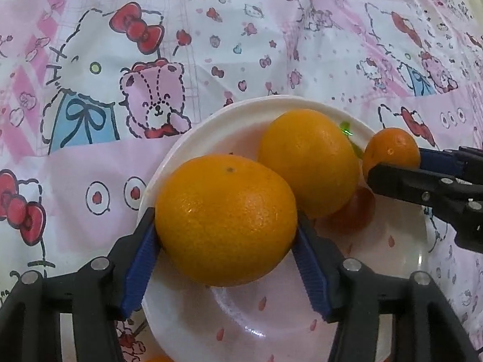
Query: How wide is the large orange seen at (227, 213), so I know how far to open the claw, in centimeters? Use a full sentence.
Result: The large orange seen at (227, 213) is approximately 5.8 cm in width.
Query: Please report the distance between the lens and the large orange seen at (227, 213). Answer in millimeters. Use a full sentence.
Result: Along the camera's viewing axis, the large orange seen at (227, 213) is 90 mm out.
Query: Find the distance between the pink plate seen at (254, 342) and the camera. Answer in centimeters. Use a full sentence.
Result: The pink plate seen at (254, 342) sits 11.7 cm from the camera.
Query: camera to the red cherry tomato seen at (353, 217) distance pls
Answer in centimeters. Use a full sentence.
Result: Seen from the camera, the red cherry tomato seen at (353, 217) lies at a depth of 14.3 cm.
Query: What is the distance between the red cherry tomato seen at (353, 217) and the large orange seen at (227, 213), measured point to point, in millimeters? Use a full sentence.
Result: The distance from the red cherry tomato seen at (353, 217) to the large orange seen at (227, 213) is 99 mm.
